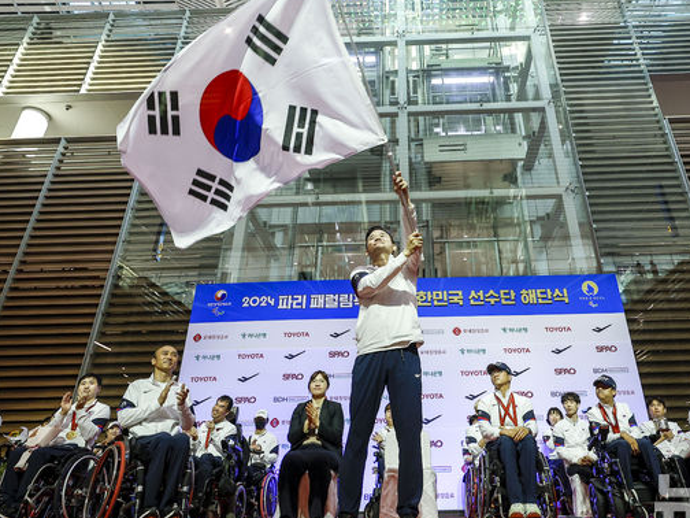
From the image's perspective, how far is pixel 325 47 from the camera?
8.83ft

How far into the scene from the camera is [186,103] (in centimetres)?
267

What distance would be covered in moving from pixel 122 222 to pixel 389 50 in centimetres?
465

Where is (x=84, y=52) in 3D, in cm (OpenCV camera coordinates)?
(-435, -348, 899)

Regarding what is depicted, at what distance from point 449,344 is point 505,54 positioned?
4.79 meters

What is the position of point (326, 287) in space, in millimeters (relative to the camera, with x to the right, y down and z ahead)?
(-190, 313, 5763)

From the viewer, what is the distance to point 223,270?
6226 millimetres

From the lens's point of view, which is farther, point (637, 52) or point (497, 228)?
point (637, 52)

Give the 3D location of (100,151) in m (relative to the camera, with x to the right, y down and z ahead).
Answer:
(-3.59, -1.61, 7.94)

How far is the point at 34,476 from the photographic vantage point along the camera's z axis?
3703 millimetres

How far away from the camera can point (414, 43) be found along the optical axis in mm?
7732

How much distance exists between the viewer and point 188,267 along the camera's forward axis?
21.3 feet

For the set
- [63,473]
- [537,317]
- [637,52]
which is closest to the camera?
[63,473]

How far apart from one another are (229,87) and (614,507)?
3.50 m

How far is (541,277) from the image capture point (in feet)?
17.8

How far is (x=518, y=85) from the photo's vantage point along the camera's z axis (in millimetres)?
7135

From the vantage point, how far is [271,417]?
16.9 ft

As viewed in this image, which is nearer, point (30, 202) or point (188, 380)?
point (188, 380)

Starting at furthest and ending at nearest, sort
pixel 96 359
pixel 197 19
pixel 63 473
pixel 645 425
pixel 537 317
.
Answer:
pixel 197 19 > pixel 96 359 > pixel 537 317 > pixel 645 425 > pixel 63 473

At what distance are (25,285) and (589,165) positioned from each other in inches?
297

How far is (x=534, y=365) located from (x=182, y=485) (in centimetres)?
338

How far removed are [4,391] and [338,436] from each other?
4699 millimetres

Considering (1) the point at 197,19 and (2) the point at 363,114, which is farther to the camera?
(1) the point at 197,19
